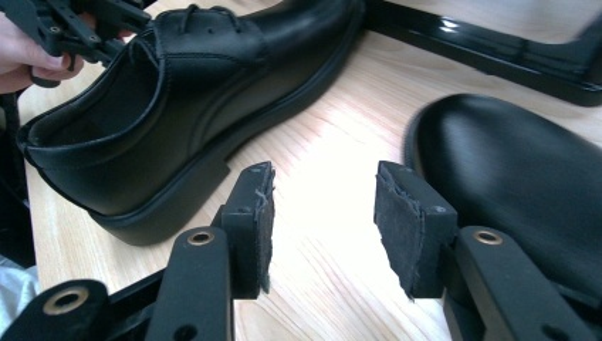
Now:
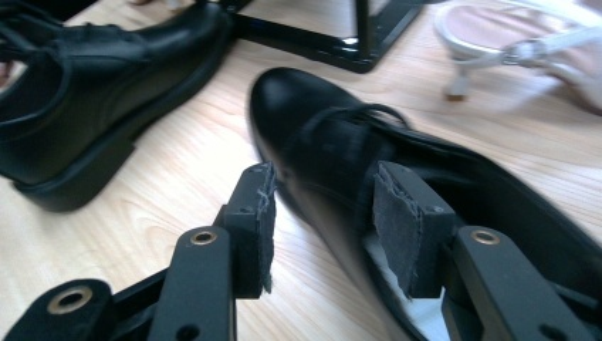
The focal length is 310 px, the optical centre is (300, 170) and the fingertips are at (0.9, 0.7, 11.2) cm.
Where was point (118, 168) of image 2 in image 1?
[208, 197]
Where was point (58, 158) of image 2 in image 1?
[142, 187]
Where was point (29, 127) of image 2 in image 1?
[108, 149]
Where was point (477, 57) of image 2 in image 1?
out of view
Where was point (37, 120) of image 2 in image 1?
[119, 140]
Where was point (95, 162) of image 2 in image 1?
[183, 190]
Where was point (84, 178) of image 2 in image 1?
[168, 209]
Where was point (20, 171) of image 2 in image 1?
[97, 201]
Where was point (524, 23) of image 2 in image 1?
out of view
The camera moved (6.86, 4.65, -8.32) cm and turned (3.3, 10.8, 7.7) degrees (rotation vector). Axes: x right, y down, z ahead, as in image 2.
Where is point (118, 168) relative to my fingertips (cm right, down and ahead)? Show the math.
Match in image 1: (208, 197)
Lens distortion: small
Without the rotation = (208, 197) rotated by (-3.3, -10.8, -7.7) degrees = (145, 235)
Shift in y = 235 - 168 = 67 px
Pixels from centre = 235 - 170 = 65 px
Depth = (focal length × move down - pixels from centre × move ahead) / shift = (310 × 4.65 - 65 × (-8.32)) / 67 = (1441.5 - (-540.8)) / 67 = 1982.3 / 67 = 29.6 cm
Right of the camera = (x - centre x) × depth / focal length = (118 - 300) × 29.6 / 310 = -17.4 cm
Down from the camera = (y - centre y) × depth / focal length = (168 - 170) × 29.6 / 310 = -0.2 cm
Offset = (right, down, depth) - fingertips = (-17.4, -0.2, 29.6) - (0.9, 0.7, 11.2) = (-18.3, -0.9, 18.4) cm
Between the fingers? no
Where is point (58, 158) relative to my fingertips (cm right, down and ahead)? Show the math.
Match in image 1: (142, 187)
Lens distortion: small
Without the rotation = (142, 187) rotated by (-3.3, -10.8, -7.7) degrees = (64, 236)
Shift in y = 236 - 158 = 78 px
Pixels from centre = 236 - 170 = 66 px
Depth = (focal length × move down - pixels from centre × move ahead) / shift = (310 × 4.65 - 66 × (-8.32)) / 78 = (1441.5 - (-549.12)) / 78 = 1990.62 / 78 = 25.5 cm
Right of the camera ≈ -20.1 cm
Down from the camera ≈ -1.0 cm
Offset = (right, down, depth) - fingertips = (-20.1, -1.0, 25.5) - (0.9, 0.7, 11.2) = (-21.0, -1.7, 14.3) cm
Between the fingers? no
